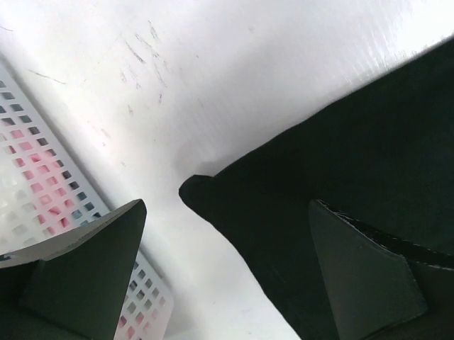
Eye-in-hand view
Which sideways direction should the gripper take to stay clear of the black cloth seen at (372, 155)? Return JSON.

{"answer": "left"}

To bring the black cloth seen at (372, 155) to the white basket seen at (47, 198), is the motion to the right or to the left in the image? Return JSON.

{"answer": "left"}

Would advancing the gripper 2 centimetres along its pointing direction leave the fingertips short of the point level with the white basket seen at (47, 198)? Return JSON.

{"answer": true}

